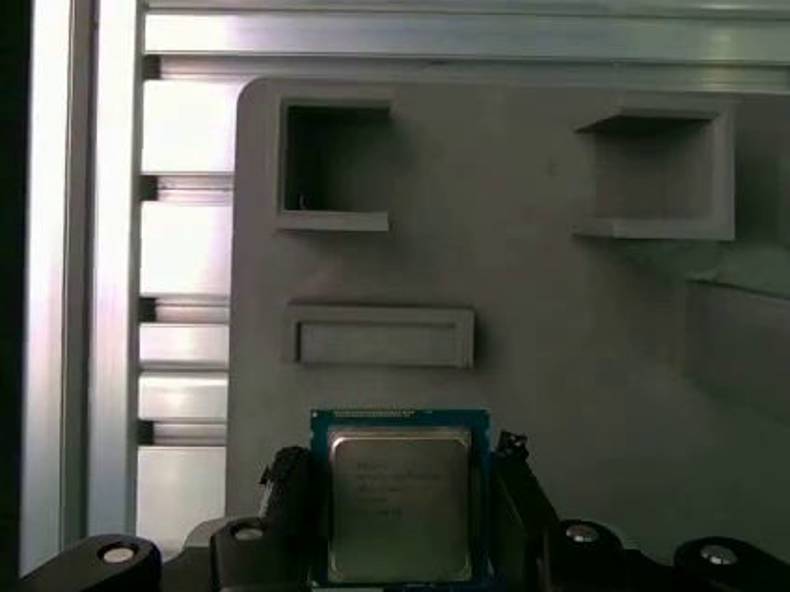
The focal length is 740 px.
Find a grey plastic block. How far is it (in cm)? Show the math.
Location: (326, 336)
Endpoints: (285, 333), (471, 338)
Apparent size = √((471 − 285)² + (338 − 333)²) = 186 px
Real size ≈ 5.7 cm
Distance = focal length × real size ÷ apparent size = 740 × 5.7 ÷ 186 = 22.7 cm
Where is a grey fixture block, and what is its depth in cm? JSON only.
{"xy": [662, 177], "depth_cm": 23.0}
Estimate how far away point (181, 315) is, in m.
0.245
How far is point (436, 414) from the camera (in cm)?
16.4
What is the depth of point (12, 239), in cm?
110.0
